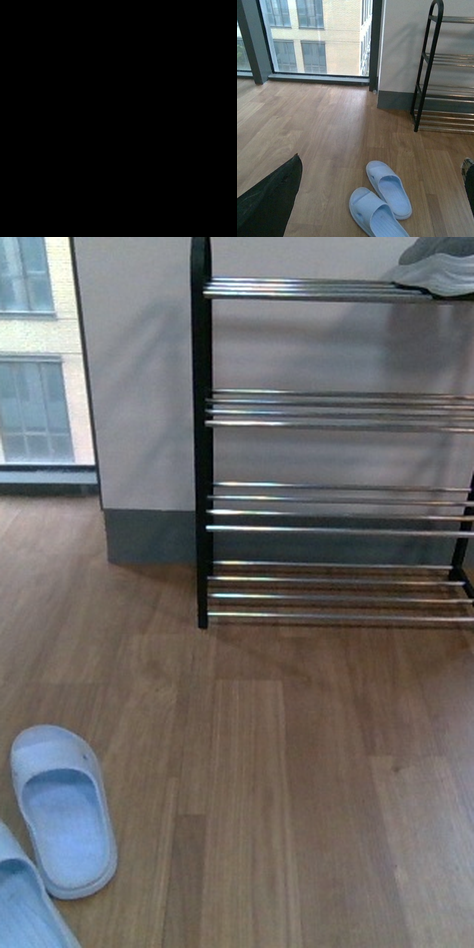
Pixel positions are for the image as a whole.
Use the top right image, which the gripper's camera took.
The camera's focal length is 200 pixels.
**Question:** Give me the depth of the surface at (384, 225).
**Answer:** 56 cm from the camera.

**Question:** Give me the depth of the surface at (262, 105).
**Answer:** 124 cm from the camera.

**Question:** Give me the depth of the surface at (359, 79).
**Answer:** 153 cm from the camera.

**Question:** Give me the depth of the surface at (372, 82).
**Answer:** 141 cm from the camera.

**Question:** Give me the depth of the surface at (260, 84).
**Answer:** 156 cm from the camera.

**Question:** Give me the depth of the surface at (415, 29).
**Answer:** 93 cm from the camera.

